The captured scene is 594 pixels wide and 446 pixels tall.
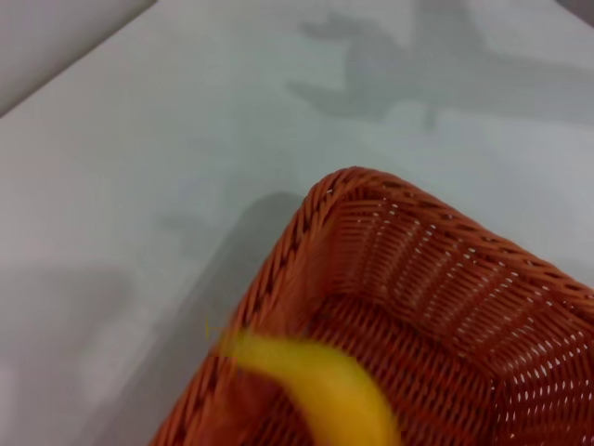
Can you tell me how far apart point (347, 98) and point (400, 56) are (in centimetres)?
7.3

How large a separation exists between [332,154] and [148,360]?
20.4cm

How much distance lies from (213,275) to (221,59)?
18.6 centimetres

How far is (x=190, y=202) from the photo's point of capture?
386mm

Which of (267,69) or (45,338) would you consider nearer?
(45,338)

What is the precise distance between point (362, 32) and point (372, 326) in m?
0.26

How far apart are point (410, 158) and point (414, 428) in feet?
0.67

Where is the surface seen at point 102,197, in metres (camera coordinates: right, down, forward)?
(-0.123, -0.018, 0.372)

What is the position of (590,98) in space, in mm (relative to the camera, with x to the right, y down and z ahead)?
(273, -115, 519)

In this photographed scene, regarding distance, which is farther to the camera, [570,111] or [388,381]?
[570,111]

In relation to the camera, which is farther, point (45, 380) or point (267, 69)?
point (267, 69)

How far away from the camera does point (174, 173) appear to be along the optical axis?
39.3 cm

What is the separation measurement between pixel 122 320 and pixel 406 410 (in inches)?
7.20

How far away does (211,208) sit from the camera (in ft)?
1.27

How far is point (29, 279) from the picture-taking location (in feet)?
1.11

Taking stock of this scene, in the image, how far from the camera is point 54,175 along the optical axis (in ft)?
1.21

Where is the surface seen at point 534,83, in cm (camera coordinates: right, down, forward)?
(21.9, -12.8, 51.4)

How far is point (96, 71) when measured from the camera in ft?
1.38

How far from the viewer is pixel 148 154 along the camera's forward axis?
39.5 centimetres

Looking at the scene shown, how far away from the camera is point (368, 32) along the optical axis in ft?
1.63

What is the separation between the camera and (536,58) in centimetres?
52.9
